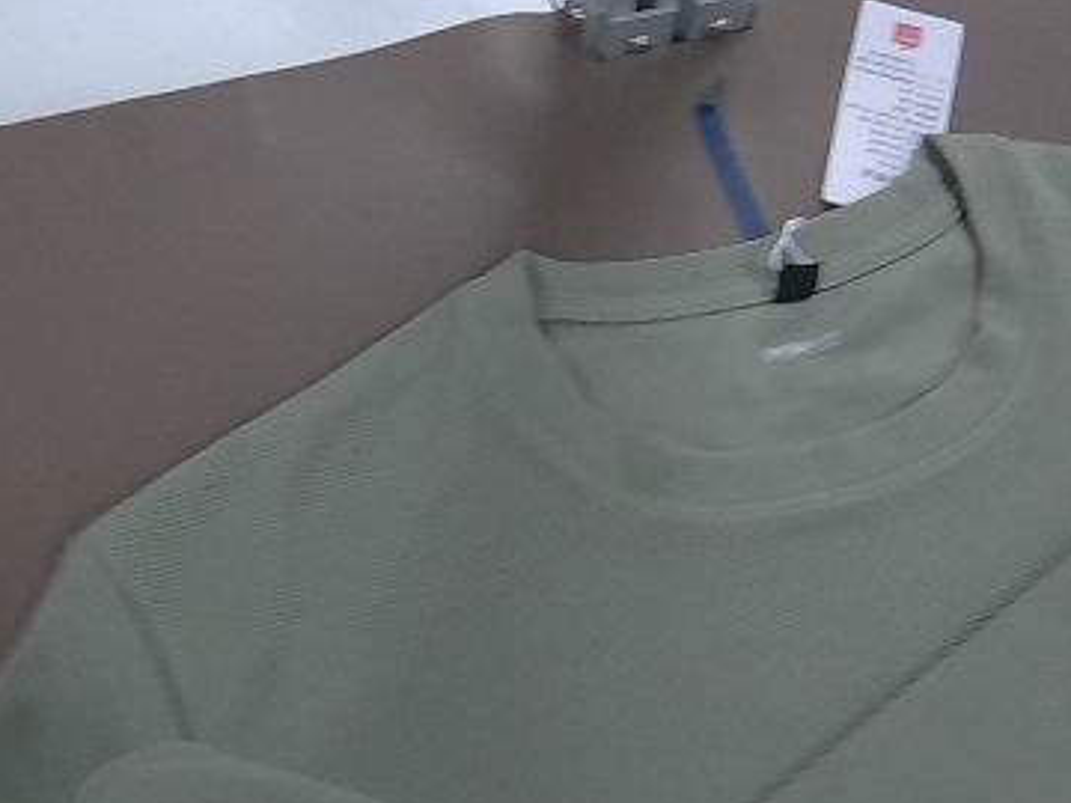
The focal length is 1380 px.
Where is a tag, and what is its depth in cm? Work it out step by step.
Location: (905, 52)
Edge pixels: (839, 99), (947, 121)
Apparent size = sqrt((947 - 839)**2 + (121 - 99)**2) = 110 px
Actual size ~ 4.1 cm
Depth = focal length * actual size / apparent size = 1380 * 4.1 / 110 = 51.4 cm
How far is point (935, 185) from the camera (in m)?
0.500
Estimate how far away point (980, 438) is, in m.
0.451
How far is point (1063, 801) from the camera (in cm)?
39.0
